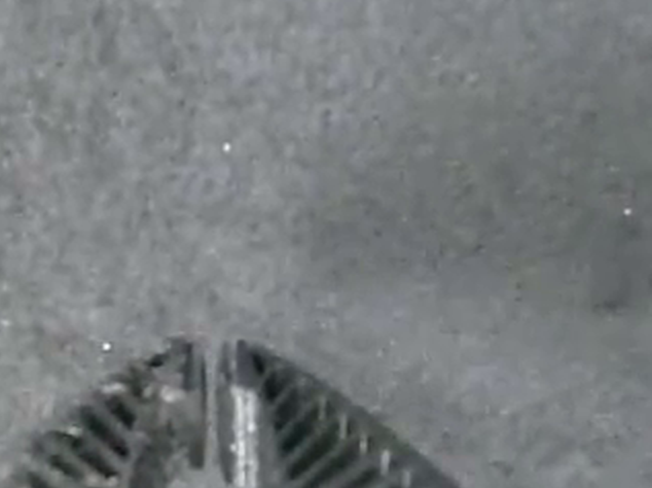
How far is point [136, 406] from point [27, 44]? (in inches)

2.0 inches.

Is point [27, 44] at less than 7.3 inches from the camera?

Yep.

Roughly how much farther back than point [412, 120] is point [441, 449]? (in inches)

1.0 inches.

